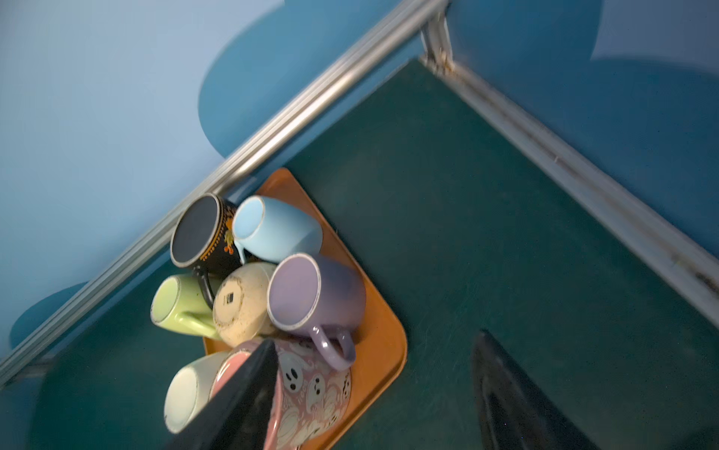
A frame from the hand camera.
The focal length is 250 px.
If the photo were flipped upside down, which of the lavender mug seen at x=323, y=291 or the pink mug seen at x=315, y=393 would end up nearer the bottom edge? the lavender mug
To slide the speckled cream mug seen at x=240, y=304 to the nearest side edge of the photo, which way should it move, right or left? left
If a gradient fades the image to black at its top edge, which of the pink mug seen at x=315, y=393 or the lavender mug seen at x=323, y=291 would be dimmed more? the lavender mug
